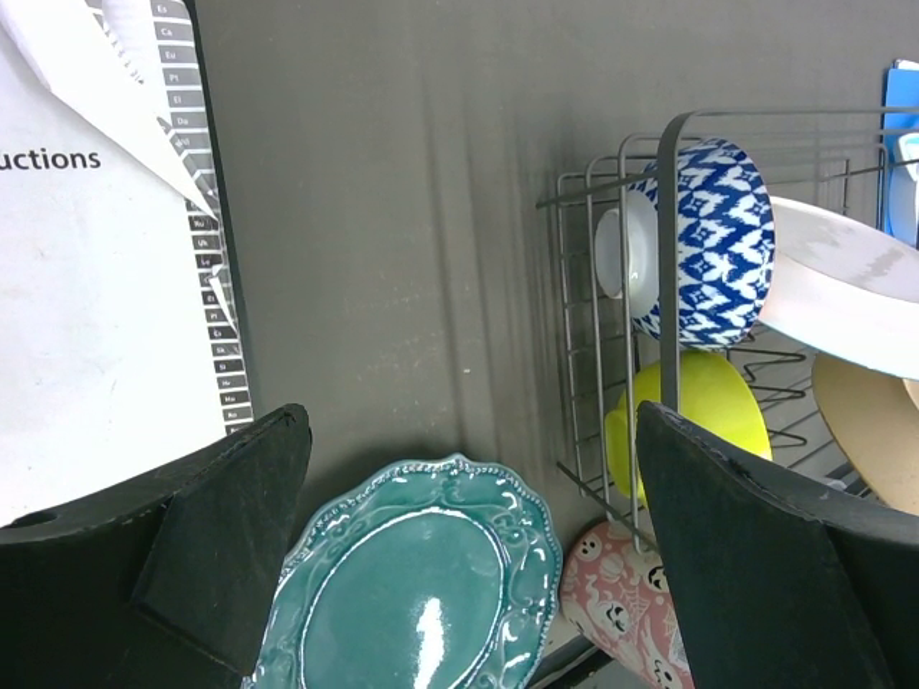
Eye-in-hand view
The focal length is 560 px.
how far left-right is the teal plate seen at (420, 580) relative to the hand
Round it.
3 cm left.

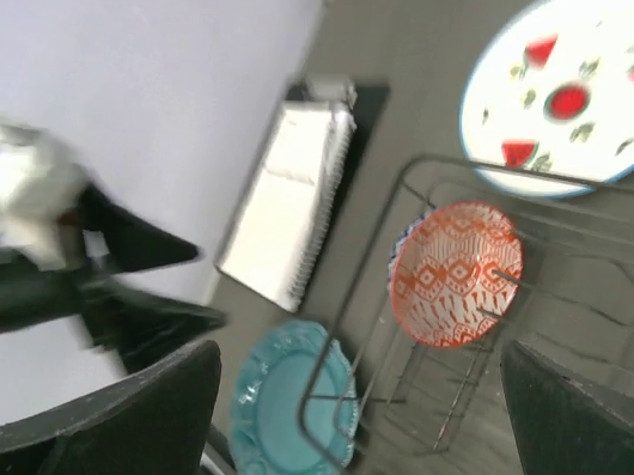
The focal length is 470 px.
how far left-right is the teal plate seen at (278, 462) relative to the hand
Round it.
10 cm left.

